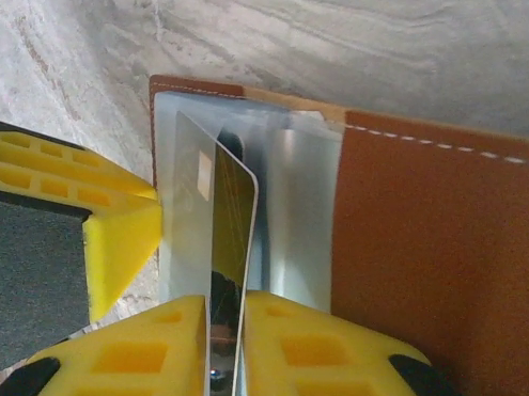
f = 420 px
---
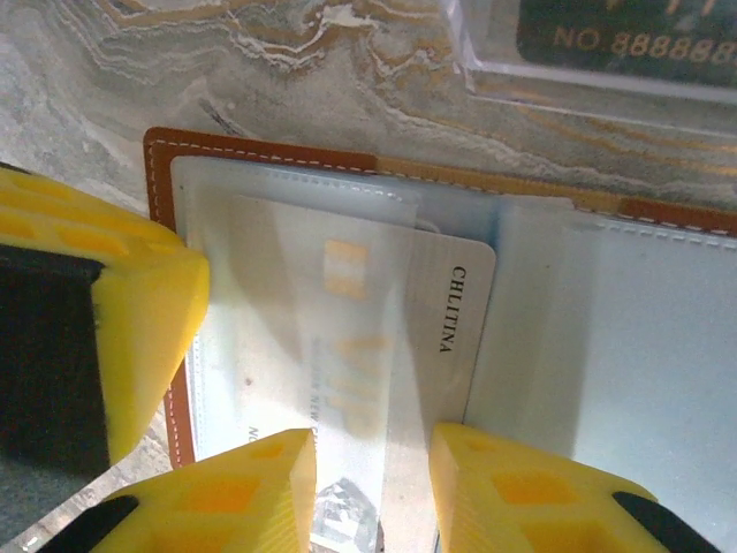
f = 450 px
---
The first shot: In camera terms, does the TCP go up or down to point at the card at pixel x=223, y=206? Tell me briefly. Direction: up.
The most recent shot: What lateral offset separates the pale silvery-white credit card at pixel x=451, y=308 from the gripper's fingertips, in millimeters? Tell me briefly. For the pale silvery-white credit card at pixel x=451, y=308: 14 millimetres right.
